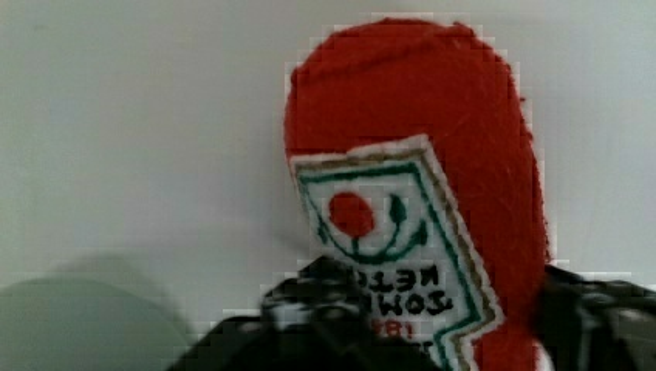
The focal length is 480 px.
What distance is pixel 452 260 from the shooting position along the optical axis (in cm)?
12.3

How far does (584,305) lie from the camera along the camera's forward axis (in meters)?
0.119

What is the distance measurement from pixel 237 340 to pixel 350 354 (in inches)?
1.01

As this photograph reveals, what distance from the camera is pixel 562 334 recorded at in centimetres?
12.2

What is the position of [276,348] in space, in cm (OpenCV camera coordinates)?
(-1.3, 3.6, 10.2)

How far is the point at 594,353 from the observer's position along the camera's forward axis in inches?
4.62

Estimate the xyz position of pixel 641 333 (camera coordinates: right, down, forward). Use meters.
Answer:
(0.065, 0.033, 0.102)

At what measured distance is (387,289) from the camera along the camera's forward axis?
0.415ft

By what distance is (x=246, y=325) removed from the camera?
0.102 metres

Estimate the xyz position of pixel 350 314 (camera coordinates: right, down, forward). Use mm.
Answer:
(3, 30, 107)

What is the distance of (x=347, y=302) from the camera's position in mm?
116

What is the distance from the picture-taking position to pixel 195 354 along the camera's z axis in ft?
0.303

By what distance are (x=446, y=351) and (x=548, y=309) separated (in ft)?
0.095

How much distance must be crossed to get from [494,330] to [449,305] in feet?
0.046

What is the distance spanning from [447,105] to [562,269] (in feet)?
0.240

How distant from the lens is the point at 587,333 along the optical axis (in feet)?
0.386
